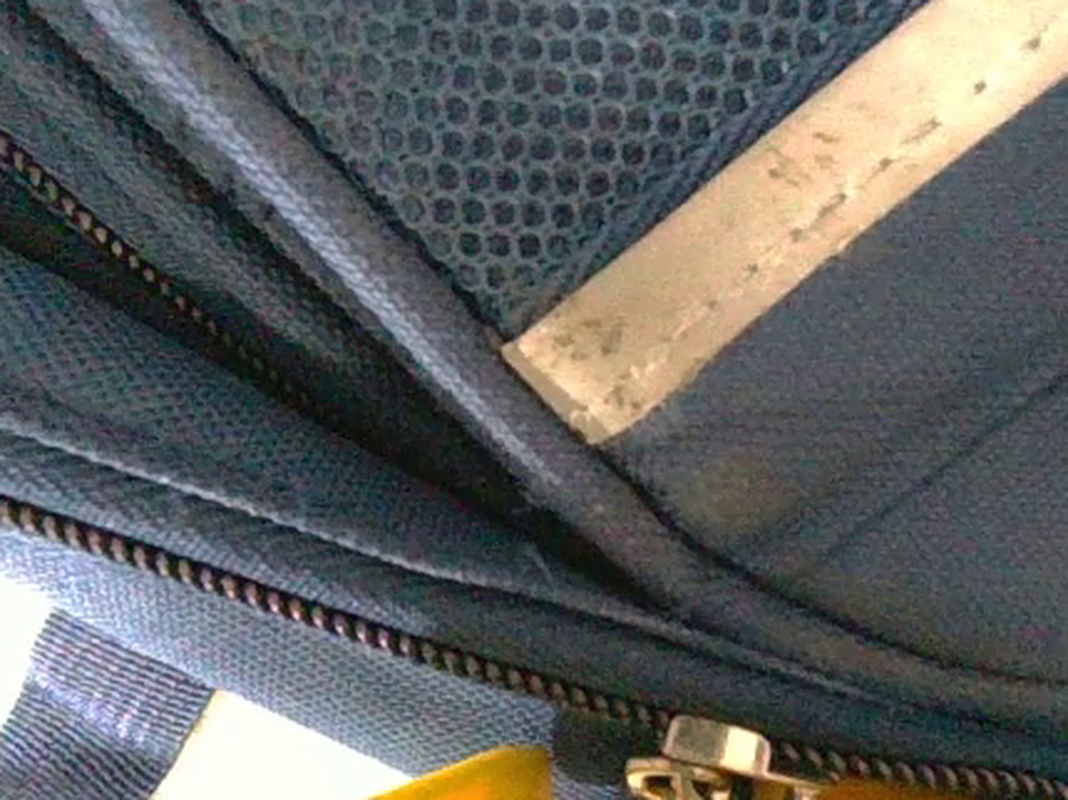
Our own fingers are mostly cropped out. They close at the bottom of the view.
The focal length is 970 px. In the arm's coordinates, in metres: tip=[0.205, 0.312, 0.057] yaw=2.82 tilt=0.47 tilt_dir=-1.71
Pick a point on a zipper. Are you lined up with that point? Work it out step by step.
Zipper: at (721, 788)
Spot straight below the gripper: (656, 790)
Gap right in the image ≈ 0.007 m
Gap up in the image ≈ 0.008 m
Image right, in the arm's axes = (cos(yaw), sin(yaw)) = (cos(2.82), sin(2.82)) = (-0.949, 0.316)
Image up, in the arm's axes = (-sin(yaw), cos(yaw)) = (-0.316, -0.949)
Move = gap right · image right + gap up · image up = 0.007 · (-0.949, 0.316) + 0.008 · (-0.316, -0.949) = (-0.009, -0.005) m
New position = tip + move = (0.205, 0.312) + (-0.009, -0.005) = (0.196, 0.307) m
Length of the move = √((-0.009)² + (-0.005)²) = 0.010 m
Lined up (within 0.02 m)? 0.010 < 0.02, so yes
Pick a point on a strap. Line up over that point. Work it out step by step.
Strap: at (103, 719)
Spot straight below the gripper: (656, 790)
Gap right in the image ≈ -0.078 m
Gap up in the image ≈ -0.004 m
Image right, in the arm's axes = (cos(yaw), sin(yaw)) = (cos(2.82), sin(2.82)) = (-0.949, 0.316)
Image up, in the arm's axes = (-sin(yaw), cos(yaw)) = (-0.316, -0.949)
Move = gap right · image right + gap up · image up = -0.078 · (-0.949, 0.316) + (-0.004) · (-0.316, -0.949) = (0.075, -0.021) m
New position = tip + move = (0.205, 0.312) + (0.075, -0.021) = (0.280, 0.291) m
Length of the move = √(0.075² + (-0.021)²) = 0.078 m
Lined up before the move (within 0.02 m)? 0.078 ≥ 0.02, so no
